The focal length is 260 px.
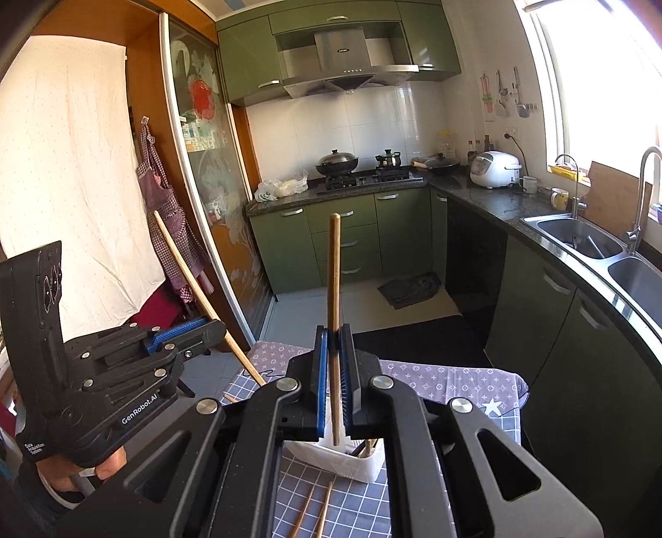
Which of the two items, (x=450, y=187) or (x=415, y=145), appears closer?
(x=450, y=187)

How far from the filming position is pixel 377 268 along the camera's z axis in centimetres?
191.0

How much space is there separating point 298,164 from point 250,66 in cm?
93.7

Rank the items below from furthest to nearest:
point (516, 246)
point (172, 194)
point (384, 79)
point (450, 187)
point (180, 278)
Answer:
point (384, 79)
point (450, 187)
point (180, 278)
point (172, 194)
point (516, 246)

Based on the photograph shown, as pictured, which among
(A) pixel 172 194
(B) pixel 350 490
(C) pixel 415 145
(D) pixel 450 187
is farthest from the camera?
(C) pixel 415 145

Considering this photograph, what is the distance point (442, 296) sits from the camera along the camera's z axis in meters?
1.73

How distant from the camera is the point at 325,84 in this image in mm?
1469

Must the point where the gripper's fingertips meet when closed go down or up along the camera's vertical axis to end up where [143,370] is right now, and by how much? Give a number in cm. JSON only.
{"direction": "down", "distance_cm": 1.9}

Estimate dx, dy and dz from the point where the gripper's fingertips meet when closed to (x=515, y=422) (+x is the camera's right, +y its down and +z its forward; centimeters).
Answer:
(31.8, 21.9, 16.2)

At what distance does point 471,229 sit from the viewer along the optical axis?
3.660 feet

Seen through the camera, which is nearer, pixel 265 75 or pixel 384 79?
pixel 265 75

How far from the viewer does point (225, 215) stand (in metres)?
1.40

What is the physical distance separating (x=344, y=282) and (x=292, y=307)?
45.0 centimetres

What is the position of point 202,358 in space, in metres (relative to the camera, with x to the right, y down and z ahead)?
(-0.901, 0.609, 1.589)

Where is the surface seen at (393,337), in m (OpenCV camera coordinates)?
(0.395, 0.392, 1.489)

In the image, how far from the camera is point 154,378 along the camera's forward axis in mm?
103

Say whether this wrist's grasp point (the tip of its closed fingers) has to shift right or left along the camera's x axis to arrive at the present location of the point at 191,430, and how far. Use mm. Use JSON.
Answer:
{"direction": "left", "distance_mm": 38}

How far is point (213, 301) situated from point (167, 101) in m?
1.12

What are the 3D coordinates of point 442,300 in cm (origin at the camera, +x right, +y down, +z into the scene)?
(81.0, 19.3, 168.8)

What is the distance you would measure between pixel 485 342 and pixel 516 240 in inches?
25.09

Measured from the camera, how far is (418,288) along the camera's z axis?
72.31 inches

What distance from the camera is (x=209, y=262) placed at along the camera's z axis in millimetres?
1240

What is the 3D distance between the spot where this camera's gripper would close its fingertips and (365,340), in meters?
1.46

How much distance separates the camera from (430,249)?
1.82 meters

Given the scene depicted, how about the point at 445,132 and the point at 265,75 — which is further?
the point at 445,132

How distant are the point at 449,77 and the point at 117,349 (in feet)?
7.77

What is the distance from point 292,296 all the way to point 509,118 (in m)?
2.08
